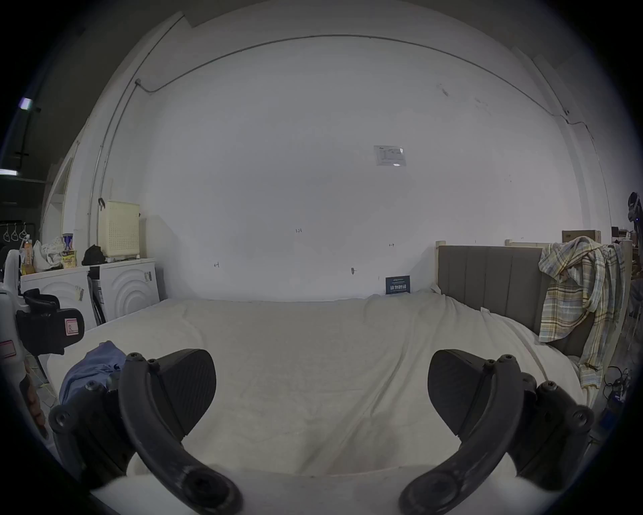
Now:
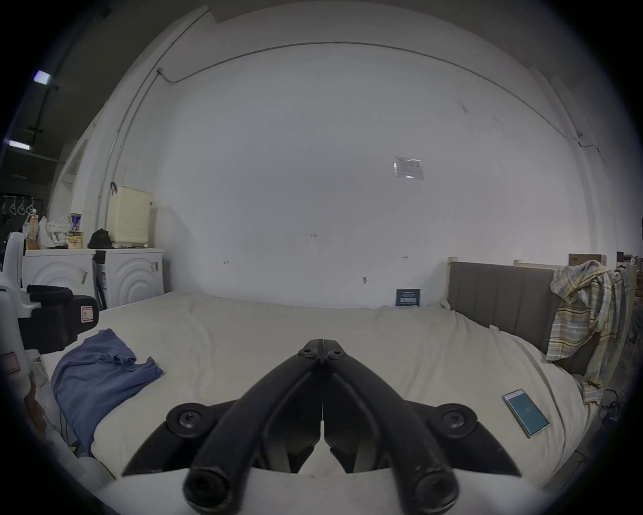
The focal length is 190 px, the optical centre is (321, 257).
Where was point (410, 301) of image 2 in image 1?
[400, 289]
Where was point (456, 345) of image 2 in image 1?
[444, 331]
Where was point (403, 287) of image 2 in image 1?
[392, 274]
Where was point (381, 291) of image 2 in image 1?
[371, 281]
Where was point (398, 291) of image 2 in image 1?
[387, 279]
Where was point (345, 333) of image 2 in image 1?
[333, 325]
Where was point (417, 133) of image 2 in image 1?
[396, 120]
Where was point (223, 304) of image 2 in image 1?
[216, 307]
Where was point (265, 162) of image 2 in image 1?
[245, 162]
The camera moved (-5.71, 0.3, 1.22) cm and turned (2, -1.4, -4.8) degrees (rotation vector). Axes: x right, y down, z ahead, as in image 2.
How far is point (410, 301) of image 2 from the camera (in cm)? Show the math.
Match in image 1: (400, 289)
Lens distortion: too large to triangulate
Estimated depth ≈ 119.8 cm
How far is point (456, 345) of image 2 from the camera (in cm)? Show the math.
Match in image 1: (444, 331)
Lens distortion: too large to triangulate
Estimated depth ≈ 53.6 cm
